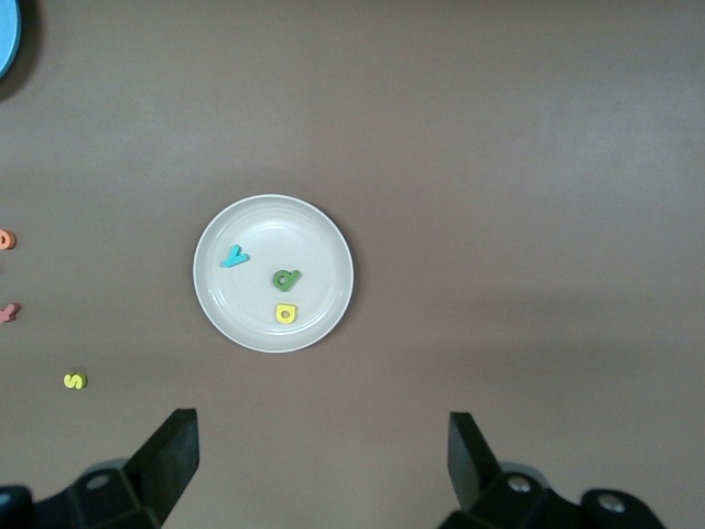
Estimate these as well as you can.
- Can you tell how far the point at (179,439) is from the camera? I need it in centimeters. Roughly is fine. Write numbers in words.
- thirteen centimetres
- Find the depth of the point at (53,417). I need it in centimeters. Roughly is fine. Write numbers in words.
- fifty-eight centimetres
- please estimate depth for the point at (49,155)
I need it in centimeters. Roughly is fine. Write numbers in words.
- fifty-three centimetres
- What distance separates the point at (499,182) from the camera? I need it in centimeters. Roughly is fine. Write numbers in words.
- fifty-three centimetres
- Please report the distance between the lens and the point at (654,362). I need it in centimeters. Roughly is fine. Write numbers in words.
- fifty-six centimetres
